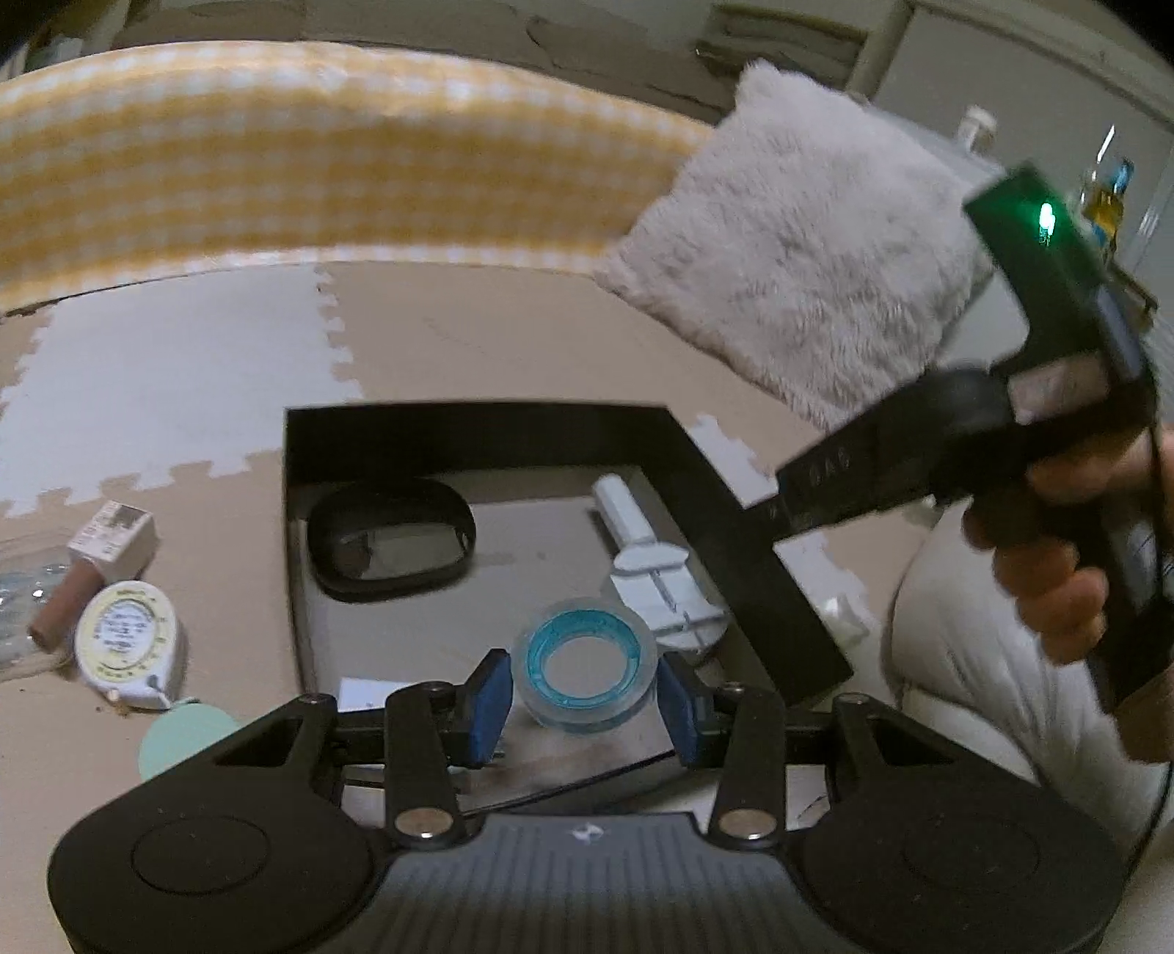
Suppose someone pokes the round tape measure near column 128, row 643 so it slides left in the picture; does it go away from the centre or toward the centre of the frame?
away from the centre

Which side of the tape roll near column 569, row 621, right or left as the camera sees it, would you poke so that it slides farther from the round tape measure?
left

